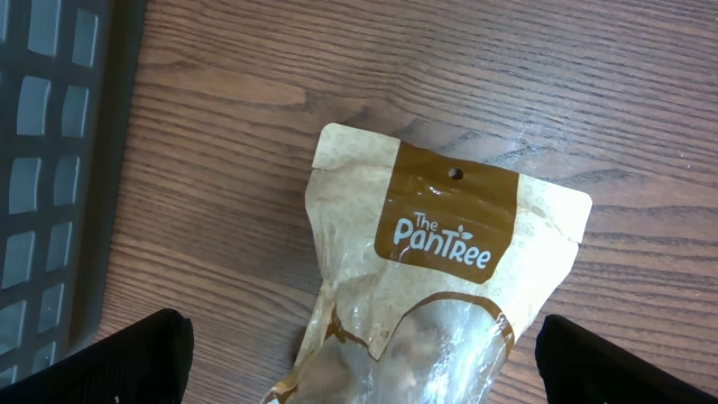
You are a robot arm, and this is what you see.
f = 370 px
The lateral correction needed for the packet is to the right.
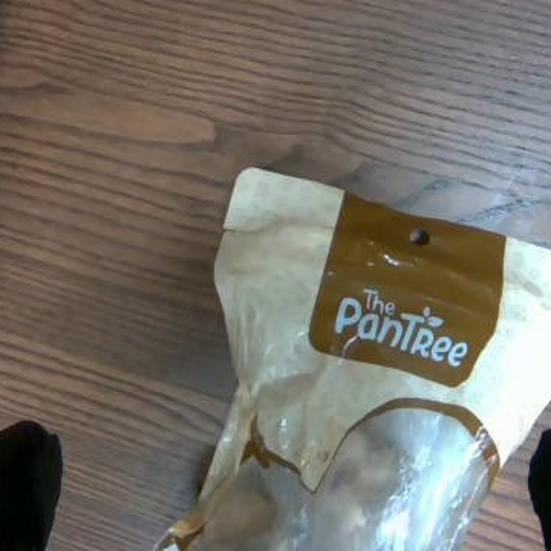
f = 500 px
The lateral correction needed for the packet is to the right.
